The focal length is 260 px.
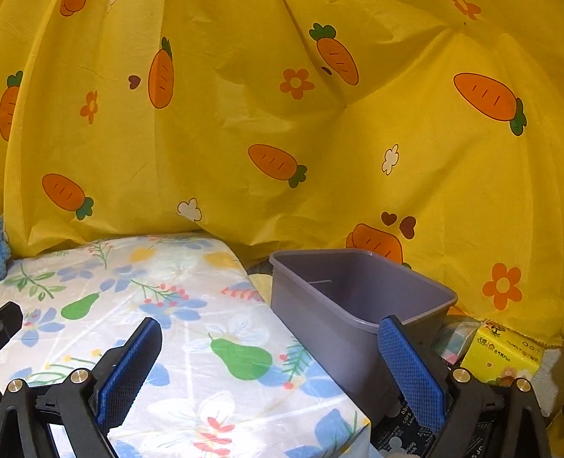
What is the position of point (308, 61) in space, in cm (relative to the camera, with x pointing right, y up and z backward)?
(7.0, 41.2, -54.8)

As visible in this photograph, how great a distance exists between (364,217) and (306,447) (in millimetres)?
521

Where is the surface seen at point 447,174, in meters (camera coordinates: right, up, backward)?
(0.324, 0.112, -0.433)

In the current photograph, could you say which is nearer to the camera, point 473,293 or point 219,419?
point 219,419

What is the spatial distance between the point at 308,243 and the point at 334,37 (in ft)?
1.84

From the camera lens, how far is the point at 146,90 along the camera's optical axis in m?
0.43

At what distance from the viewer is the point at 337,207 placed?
0.71 metres

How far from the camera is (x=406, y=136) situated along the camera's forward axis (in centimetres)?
50.0

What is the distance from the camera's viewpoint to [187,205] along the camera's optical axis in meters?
0.57

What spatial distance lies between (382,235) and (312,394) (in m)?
0.43

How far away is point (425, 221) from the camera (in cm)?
49.8

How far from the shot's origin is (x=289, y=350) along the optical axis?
30.7cm

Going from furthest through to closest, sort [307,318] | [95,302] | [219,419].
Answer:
[95,302] > [307,318] > [219,419]

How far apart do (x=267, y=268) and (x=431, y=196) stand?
0.47 metres

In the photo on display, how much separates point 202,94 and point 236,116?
0.11 meters

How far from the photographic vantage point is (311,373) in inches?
10.65

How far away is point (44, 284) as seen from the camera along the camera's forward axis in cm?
36.5

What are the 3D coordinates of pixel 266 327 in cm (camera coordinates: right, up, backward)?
(-2.2, -13.8, -34.9)

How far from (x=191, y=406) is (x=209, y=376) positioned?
0.05 meters

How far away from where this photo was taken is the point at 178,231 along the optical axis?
0.62 meters

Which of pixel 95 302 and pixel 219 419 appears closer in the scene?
pixel 219 419

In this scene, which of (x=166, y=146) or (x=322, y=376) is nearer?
(x=322, y=376)

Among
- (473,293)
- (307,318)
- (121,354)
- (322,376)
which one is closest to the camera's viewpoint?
(121,354)
